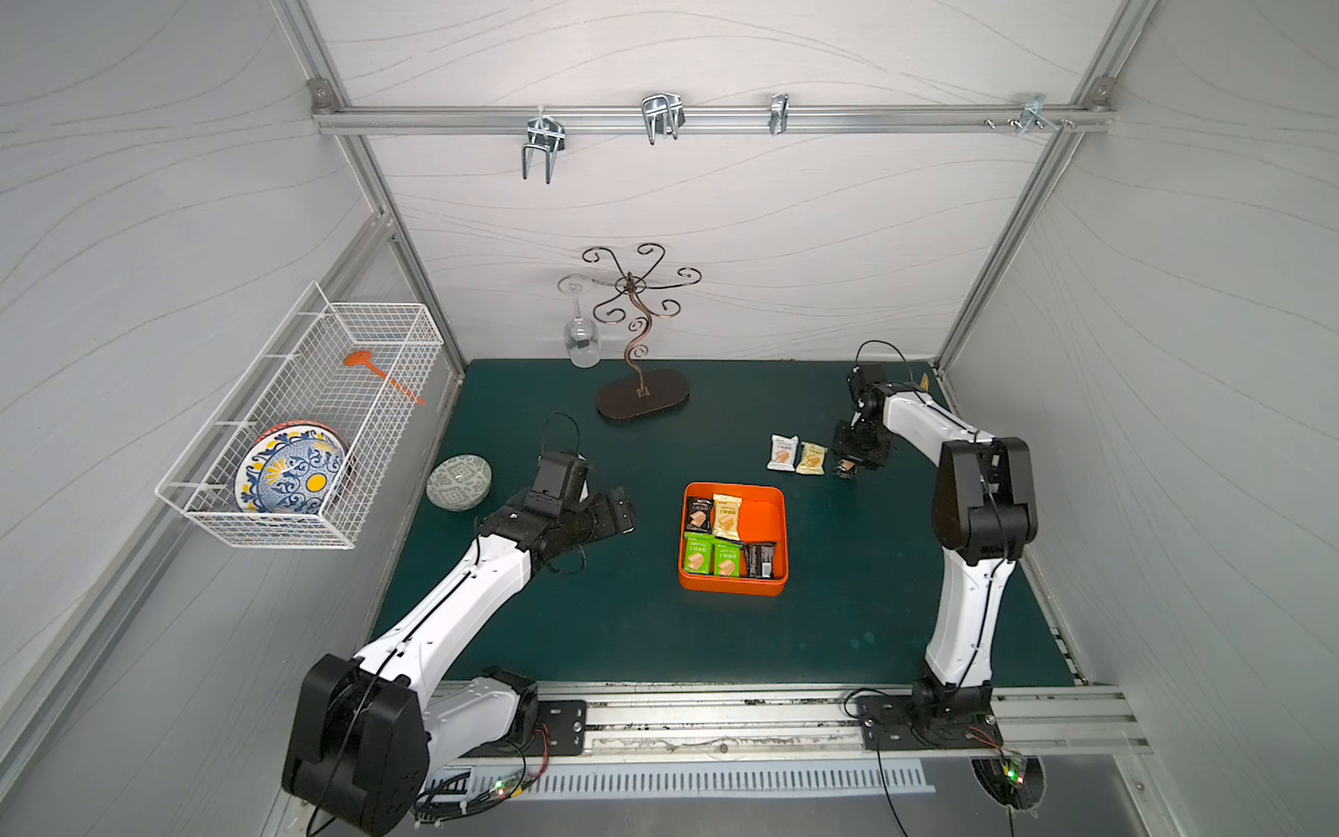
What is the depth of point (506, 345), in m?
1.214
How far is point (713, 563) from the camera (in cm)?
88.4
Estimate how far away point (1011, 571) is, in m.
0.594
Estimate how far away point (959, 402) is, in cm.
122.7
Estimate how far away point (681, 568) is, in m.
0.860
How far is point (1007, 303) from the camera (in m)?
1.048
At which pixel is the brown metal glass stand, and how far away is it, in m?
(663, 393), 1.162 m
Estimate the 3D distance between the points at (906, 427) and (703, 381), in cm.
54.9
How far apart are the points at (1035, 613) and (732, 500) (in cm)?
54.4
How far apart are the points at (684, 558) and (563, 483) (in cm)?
32.0
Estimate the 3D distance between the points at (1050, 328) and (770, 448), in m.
0.550
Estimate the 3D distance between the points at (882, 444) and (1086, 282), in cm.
42.9
